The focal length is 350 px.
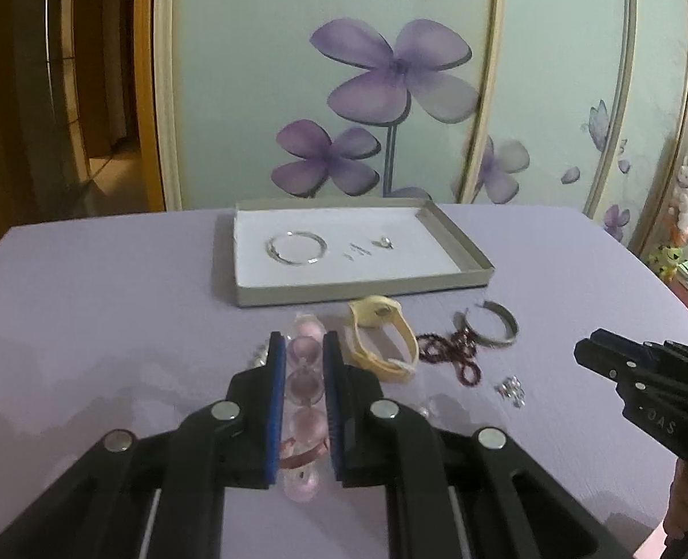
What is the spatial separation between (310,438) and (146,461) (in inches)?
2.30

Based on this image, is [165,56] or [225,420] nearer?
[225,420]

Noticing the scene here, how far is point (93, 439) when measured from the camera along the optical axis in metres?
0.20

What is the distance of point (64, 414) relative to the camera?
0.20m

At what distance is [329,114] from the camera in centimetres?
76.6

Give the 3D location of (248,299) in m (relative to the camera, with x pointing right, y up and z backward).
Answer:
(-0.091, -0.020, -0.331)

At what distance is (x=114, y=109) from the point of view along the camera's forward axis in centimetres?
255.7

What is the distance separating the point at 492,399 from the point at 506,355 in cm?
6.2

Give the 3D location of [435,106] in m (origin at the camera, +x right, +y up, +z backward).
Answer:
(0.250, 0.446, -0.821)

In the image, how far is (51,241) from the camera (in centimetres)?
37.5

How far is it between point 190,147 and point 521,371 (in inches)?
30.60

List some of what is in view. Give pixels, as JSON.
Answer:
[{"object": "pink bead bracelet", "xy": [304, 398]}]

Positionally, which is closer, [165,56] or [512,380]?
[512,380]

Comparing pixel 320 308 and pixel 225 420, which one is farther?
pixel 320 308

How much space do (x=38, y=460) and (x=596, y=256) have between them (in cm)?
81.5

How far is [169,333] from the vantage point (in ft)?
0.97

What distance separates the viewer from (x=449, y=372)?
0.30m

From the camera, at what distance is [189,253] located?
397mm
